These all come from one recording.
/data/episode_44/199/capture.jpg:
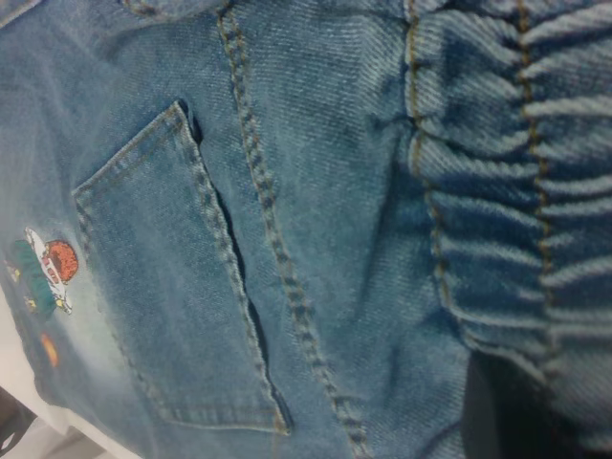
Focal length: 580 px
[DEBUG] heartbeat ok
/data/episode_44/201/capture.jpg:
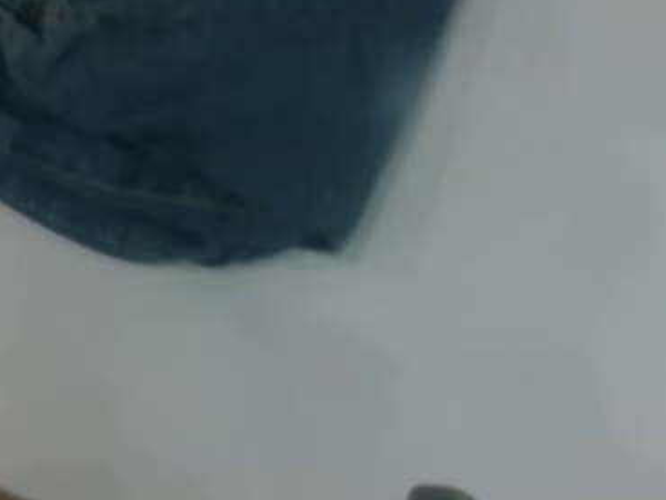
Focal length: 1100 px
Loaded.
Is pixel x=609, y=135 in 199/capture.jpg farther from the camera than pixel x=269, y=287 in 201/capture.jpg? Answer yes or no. No.
